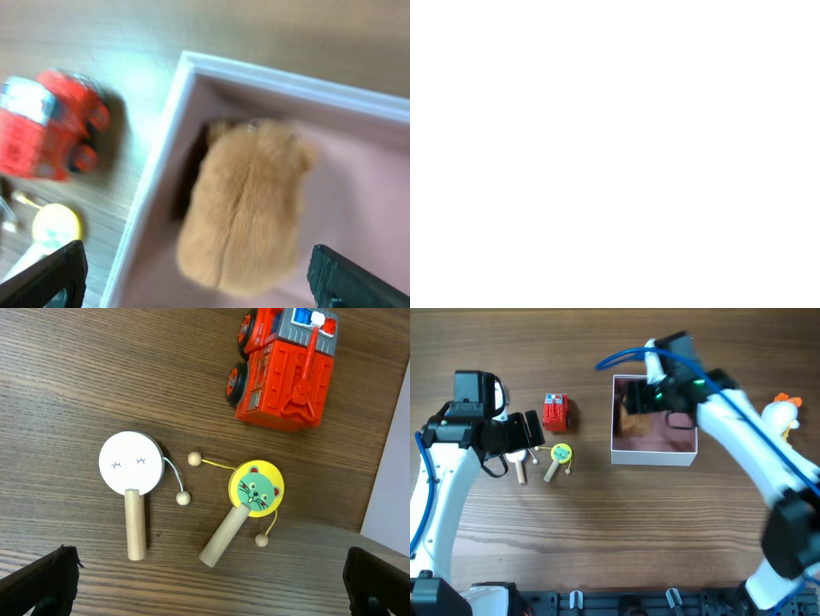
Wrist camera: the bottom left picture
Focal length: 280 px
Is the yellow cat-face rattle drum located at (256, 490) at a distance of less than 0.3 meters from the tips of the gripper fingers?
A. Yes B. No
A

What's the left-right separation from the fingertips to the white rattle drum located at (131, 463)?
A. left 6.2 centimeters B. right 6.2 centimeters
A

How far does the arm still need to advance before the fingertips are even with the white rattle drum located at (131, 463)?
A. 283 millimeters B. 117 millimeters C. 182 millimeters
B

